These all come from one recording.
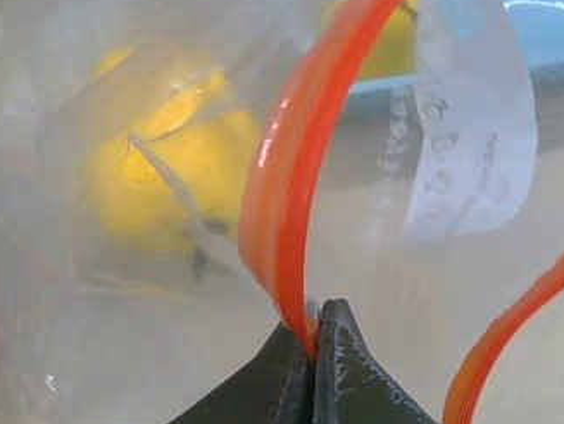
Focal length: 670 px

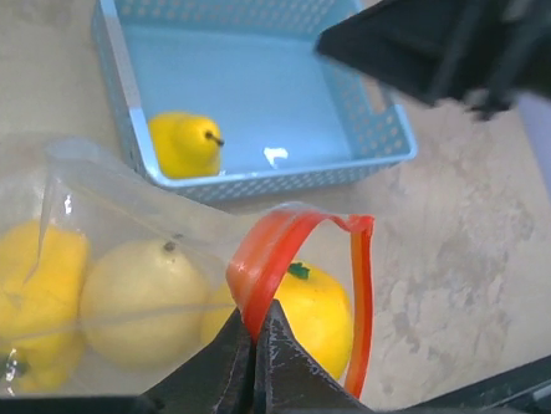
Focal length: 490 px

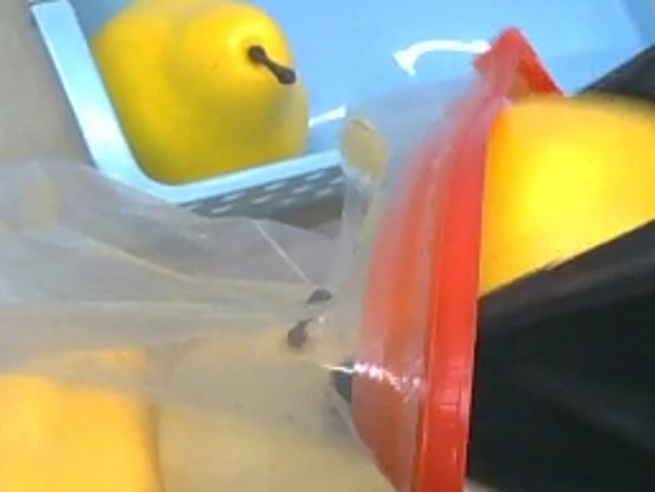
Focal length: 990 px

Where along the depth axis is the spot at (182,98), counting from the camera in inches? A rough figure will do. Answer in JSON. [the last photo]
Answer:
{"answer_in": 13}
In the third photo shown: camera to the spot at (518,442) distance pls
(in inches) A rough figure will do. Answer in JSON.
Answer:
{"answer_in": 6}
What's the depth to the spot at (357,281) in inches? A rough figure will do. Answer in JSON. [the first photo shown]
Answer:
{"answer_in": 15}
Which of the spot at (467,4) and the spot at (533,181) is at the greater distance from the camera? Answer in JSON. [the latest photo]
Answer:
{"answer": "spot at (467,4)"}
